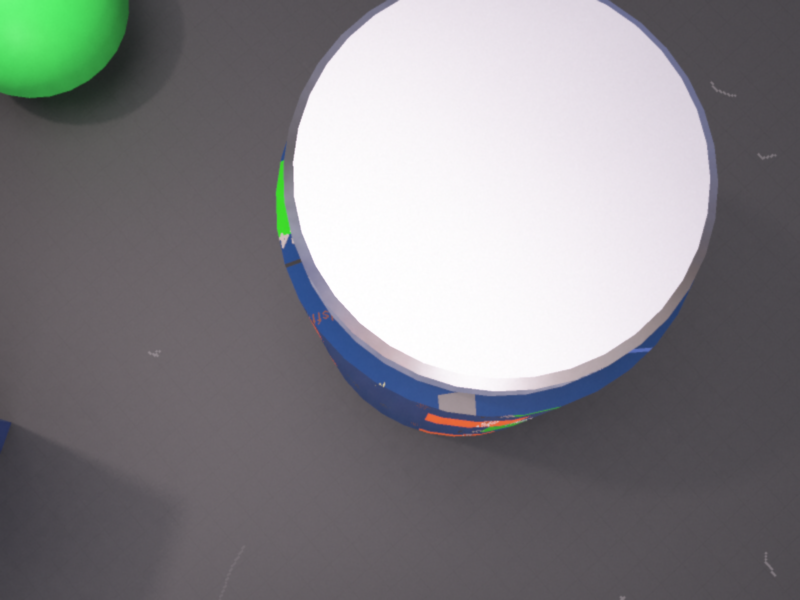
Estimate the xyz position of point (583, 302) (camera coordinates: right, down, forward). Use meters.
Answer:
(0.031, 0.000, 0.173)

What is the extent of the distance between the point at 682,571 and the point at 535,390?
143 millimetres

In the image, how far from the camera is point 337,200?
0.176 m

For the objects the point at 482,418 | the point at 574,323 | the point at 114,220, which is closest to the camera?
the point at 574,323

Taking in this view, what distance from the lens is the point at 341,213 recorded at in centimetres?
17.6

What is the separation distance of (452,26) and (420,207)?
34 mm

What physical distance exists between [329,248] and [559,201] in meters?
0.040

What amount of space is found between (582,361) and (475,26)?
0.062m

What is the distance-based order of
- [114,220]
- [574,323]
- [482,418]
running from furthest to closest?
[114,220]
[482,418]
[574,323]

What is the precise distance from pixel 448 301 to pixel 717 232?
6.42 inches

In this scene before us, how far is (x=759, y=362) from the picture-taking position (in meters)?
0.303

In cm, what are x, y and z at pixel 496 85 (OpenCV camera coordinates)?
(1.7, -3.8, 18.0)

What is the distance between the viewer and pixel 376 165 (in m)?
0.177

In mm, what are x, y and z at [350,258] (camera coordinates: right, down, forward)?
(-8, -7, 175)

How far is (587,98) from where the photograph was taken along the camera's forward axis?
0.589 ft

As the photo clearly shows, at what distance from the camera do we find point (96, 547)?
0.293m

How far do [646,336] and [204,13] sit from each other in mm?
203

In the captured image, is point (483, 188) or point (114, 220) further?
point (114, 220)

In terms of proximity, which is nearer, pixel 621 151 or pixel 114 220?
pixel 621 151

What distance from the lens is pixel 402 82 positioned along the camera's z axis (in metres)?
0.180

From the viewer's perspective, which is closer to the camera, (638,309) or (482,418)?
(638,309)

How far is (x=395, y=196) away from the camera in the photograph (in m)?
0.176

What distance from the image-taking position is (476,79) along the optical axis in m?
0.180
